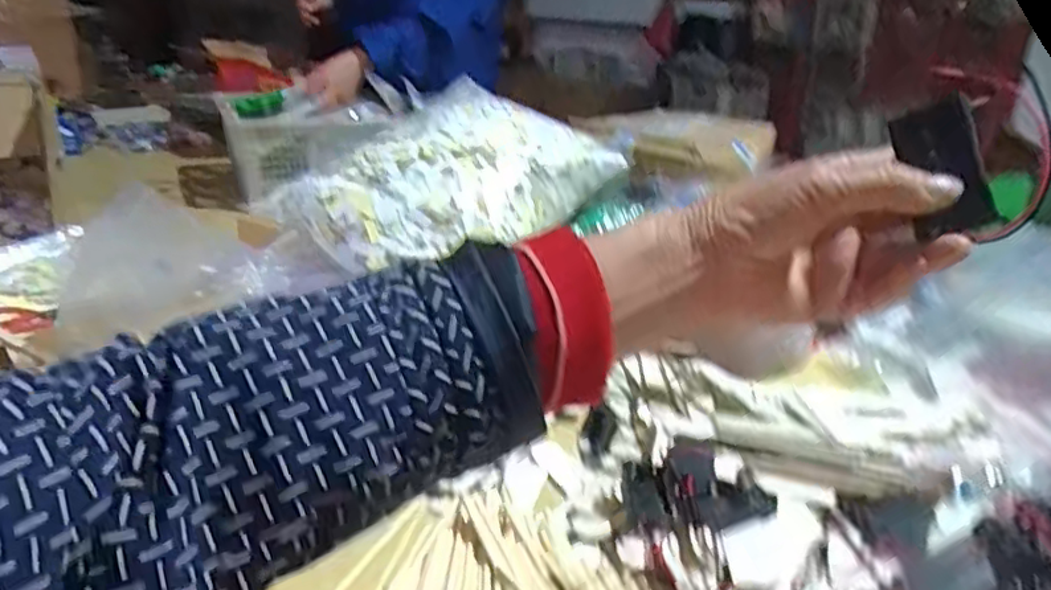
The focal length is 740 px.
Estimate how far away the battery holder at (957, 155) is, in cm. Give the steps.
Edges: (925, 106), (959, 233)
Actual size ≈ 5.8 cm
Size in pixels = √((959 - 925)² + (233 - 106)²) = 131 px
Distance from the camera = focal length · actual size / size in pixels = 740 · 5.8 / 131 = 32.8 cm
